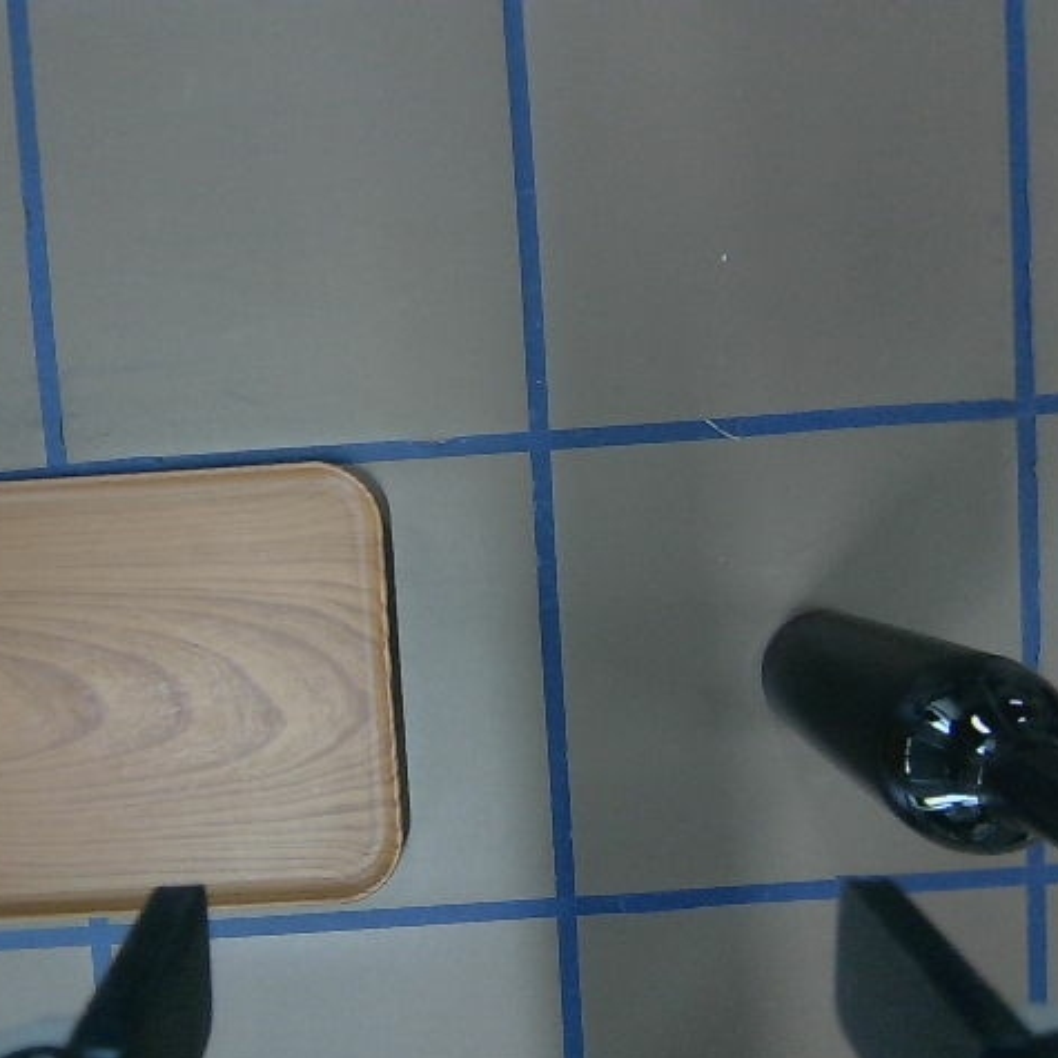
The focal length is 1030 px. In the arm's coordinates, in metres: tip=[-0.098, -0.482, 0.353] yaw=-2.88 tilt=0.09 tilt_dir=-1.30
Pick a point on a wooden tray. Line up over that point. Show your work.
Wooden tray: pixel (70, 696)
Where the gripper would land: (467, 634)
Error right in the picture ≈ -0.203 m
Error up in the picture ≈ -0.028 m
Picture right, in the arm's axes = (cos(yaw), sin(yaw)) = (cos(-2.88), sin(-2.88)) = (-0.966, -0.259)
Picture up, in the arm's axes = (-sin(yaw), cos(yaw)) = (0.259, -0.966)
Move = error right · picture right + error up · picture up = -0.203 · (-0.966, -0.259) + (-0.028) · (0.259, -0.966) = (0.189, 0.080) m
Target = tip + move = (-0.098, -0.482) + (0.189, 0.080) = (0.091, -0.402) m
Length of the move = √(0.189² + 0.080²) = 0.205 m
Lined up before moving (within 0.02 m)? 0.205 ≥ 0.02, so no
